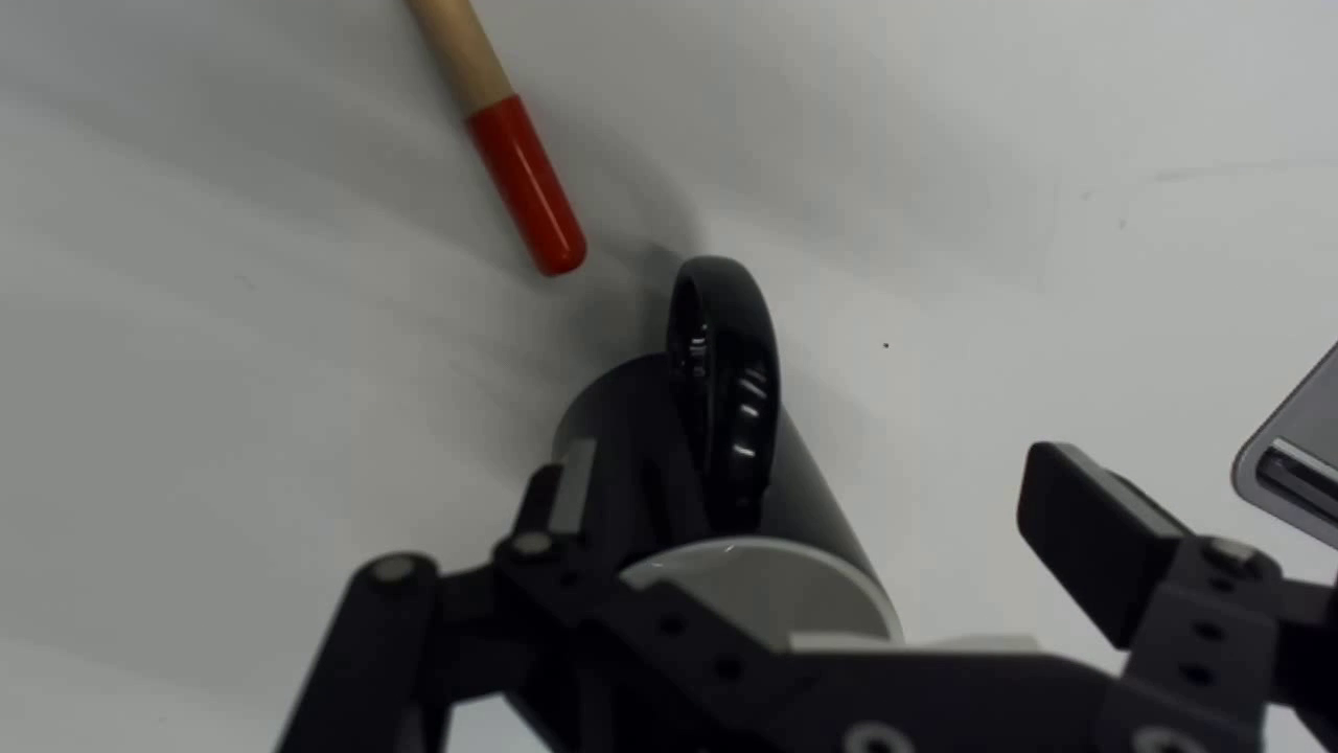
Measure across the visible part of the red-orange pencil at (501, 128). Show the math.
True size ≈ 1.7 cm
Endpoints: (475, 142), (528, 116)
Size in pixels = √((528 - 475)² + (142 - 116)²) = 59 px
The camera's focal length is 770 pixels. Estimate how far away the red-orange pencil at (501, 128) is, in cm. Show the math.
Distance = focal length × true size / size in pixels = 770 × 1.7 / 59 = 22.2 cm
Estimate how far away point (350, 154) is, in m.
0.228
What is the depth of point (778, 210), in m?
0.248
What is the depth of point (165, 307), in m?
0.242
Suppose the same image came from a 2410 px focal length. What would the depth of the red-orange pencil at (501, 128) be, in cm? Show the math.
Distance = focal length × true size / size in pixels = 2410 × 1.7 / 59 = 69.4 cm
